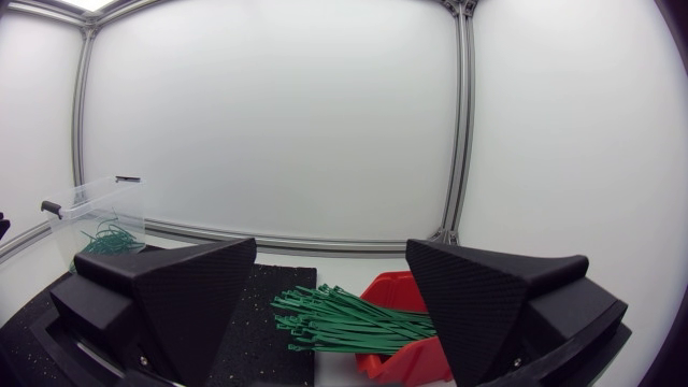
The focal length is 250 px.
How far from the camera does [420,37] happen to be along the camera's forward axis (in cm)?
55.9

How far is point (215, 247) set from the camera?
0.07 metres

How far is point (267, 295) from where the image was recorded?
0.42 meters

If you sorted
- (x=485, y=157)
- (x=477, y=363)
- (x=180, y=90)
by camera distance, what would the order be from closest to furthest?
1. (x=477, y=363)
2. (x=485, y=157)
3. (x=180, y=90)

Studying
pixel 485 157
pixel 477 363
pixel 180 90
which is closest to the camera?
pixel 477 363

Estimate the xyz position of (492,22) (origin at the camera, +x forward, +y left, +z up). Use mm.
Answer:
(415, -397, 398)

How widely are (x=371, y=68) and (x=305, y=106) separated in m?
0.20

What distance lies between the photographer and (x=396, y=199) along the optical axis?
64.7 cm

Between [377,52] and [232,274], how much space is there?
0.63 metres

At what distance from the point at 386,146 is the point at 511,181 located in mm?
324

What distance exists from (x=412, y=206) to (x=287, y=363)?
0.51 metres

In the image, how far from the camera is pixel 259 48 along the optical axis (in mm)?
553

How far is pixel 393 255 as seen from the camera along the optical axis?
0.63 metres

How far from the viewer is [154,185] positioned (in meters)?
0.61

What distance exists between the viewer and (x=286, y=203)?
0.64 meters

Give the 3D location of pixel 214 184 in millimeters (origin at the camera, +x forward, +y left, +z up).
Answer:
(619, 329, -8)

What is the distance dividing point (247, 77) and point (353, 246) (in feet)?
1.71

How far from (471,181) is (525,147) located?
0.700 feet

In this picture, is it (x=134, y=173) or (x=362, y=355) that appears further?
(x=134, y=173)

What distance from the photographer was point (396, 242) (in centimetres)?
64.9

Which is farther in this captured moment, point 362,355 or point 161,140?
point 161,140

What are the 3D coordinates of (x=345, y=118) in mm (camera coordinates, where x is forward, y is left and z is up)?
(601, -30, 158)

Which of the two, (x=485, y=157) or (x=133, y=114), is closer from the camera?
(x=485, y=157)
